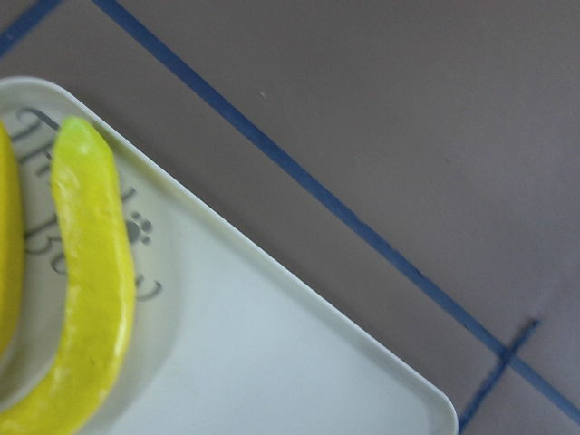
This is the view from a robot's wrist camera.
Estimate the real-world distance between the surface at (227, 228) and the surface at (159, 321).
7.0 cm.
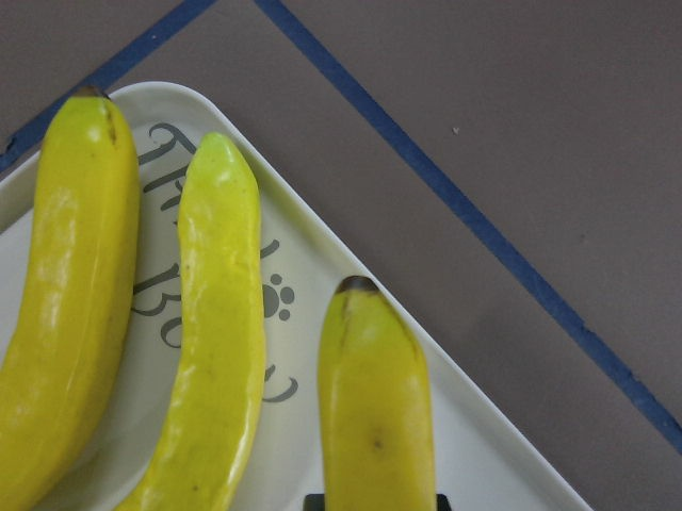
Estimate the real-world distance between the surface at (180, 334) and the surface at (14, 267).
7.7 cm.
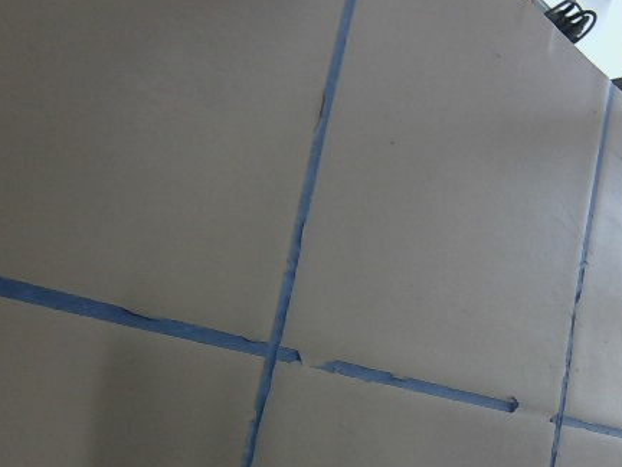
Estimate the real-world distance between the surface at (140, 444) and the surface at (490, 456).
35.7 cm.
